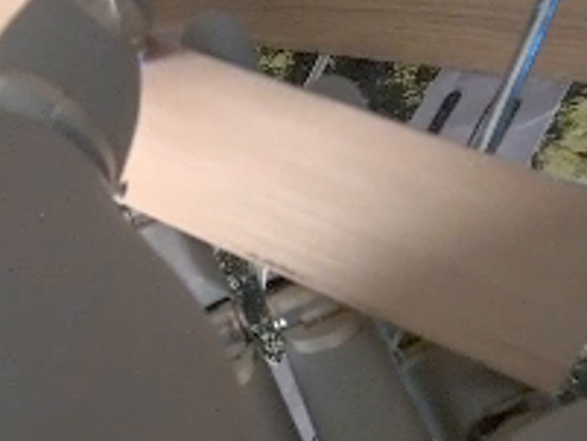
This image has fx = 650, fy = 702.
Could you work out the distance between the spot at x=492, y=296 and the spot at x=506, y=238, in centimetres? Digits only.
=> 0.9
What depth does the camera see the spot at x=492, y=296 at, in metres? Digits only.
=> 0.121
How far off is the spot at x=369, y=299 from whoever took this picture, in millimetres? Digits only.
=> 124
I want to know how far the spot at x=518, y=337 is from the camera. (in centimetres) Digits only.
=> 12.0
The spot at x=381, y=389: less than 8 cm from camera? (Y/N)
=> N
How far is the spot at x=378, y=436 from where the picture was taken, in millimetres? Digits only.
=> 116
